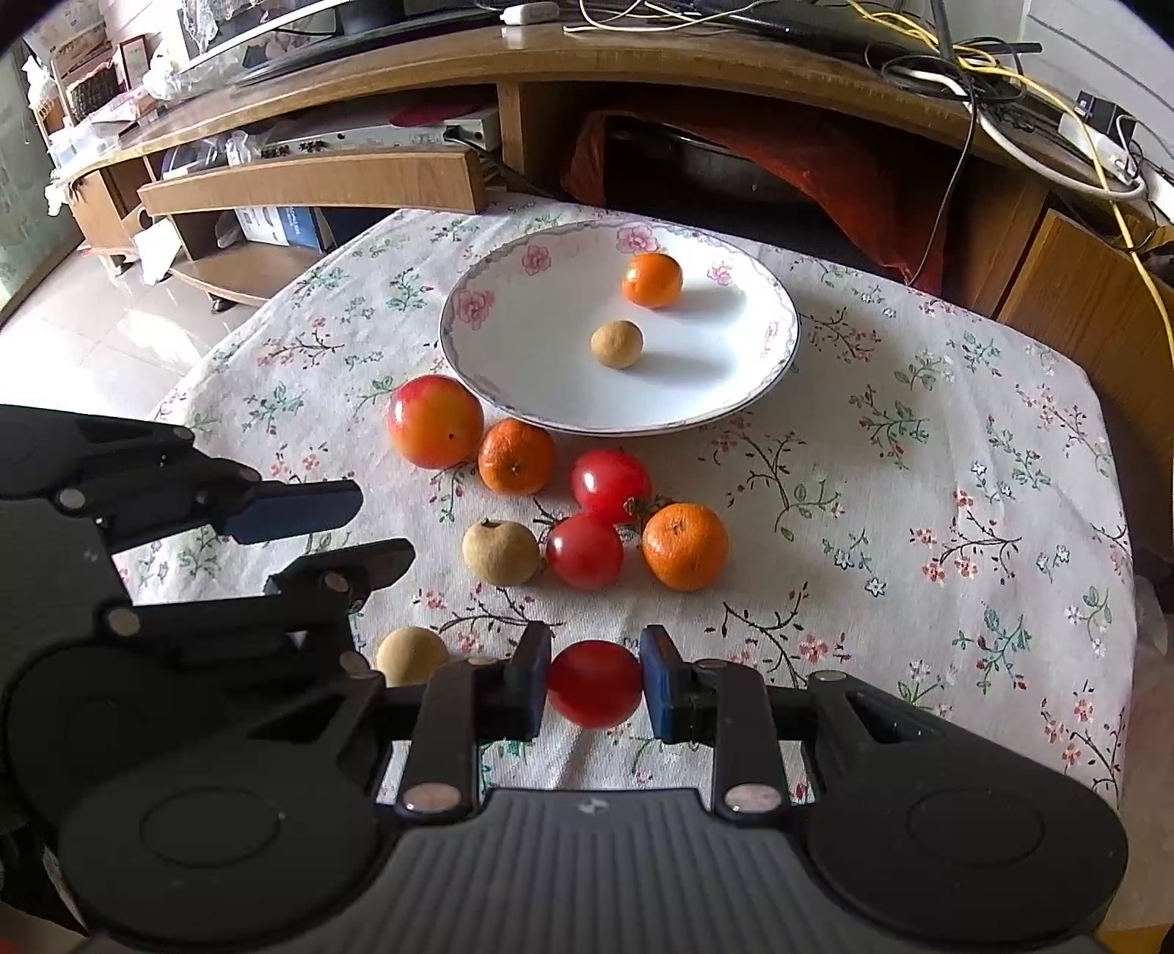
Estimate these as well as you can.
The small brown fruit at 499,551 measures 3.0 cm across.
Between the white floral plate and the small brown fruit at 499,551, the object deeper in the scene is the white floral plate.
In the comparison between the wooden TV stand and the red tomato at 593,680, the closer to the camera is the red tomato.
